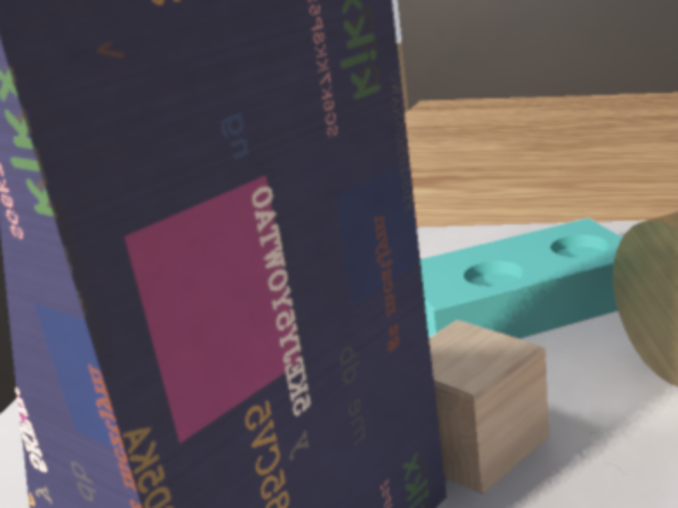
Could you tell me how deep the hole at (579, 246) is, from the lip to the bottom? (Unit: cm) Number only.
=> 0.6
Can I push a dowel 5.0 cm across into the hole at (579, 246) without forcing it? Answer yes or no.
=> No
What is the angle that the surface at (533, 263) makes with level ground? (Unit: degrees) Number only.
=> 0
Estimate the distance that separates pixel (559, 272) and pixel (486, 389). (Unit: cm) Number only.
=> 11.6
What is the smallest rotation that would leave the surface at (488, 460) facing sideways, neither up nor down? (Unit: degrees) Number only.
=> 0
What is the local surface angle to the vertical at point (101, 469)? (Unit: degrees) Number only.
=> 0
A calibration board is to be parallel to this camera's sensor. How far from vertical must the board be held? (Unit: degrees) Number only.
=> 22
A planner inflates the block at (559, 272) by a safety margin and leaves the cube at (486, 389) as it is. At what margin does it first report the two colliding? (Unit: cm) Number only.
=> 3.6
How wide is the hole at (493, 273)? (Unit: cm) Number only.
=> 2.6
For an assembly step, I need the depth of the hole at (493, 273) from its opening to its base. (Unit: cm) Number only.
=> 0.6
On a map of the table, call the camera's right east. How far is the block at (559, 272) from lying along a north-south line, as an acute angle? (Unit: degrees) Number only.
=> 77
